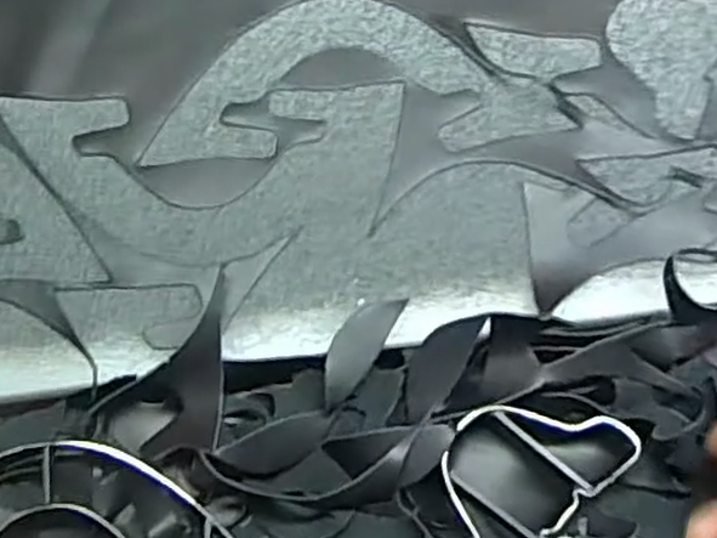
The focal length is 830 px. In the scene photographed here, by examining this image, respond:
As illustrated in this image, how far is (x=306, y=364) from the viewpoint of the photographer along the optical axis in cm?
51.3

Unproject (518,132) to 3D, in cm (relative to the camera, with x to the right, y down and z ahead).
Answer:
(10.3, -8.9, 56.7)

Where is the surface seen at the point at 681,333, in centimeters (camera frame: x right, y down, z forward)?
(20.0, 4.1, 54.5)

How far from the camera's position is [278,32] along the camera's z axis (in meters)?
0.565

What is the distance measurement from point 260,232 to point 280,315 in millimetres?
55

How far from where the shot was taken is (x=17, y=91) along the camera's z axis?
535 mm

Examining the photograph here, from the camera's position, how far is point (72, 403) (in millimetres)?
496

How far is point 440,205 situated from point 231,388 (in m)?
0.178

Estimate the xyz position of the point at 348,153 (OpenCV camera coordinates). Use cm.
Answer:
(-0.9, -7.5, 54.9)

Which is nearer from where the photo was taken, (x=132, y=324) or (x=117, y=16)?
(x=132, y=324)

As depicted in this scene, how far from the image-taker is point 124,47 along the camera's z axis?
55.2cm

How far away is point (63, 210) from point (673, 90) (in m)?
0.412

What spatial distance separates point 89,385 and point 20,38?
0.786 ft

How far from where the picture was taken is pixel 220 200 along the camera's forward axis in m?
0.530

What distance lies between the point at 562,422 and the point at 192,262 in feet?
0.821

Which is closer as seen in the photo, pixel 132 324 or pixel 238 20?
pixel 132 324

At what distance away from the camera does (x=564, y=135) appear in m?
0.567

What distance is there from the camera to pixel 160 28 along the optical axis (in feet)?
1.828

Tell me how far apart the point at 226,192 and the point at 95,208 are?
0.085 meters

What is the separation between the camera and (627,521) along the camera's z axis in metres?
0.515
